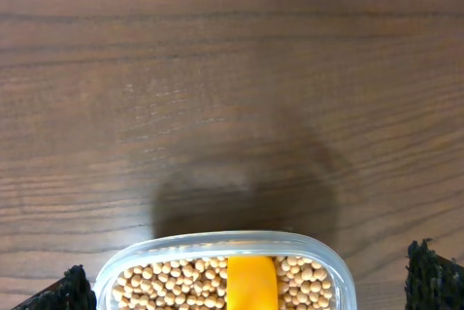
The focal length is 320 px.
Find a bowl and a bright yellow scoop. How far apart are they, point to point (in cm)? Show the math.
Bowl: at (235, 243), depth ≈ 18.4 cm
Bright yellow scoop: at (252, 282), depth ≈ 18.8 cm
Gap in the image plane ≈ 2.6 cm
Depth gap = 18.8 - 18.4 = 0.4 cm
Total distance = sqrt(gap in the image plane^2 + depth gap^2) = sqrt(2.6^2 + 0.4^2) = 2.6 cm
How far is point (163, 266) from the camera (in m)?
0.200
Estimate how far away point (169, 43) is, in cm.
23.3
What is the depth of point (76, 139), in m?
0.246
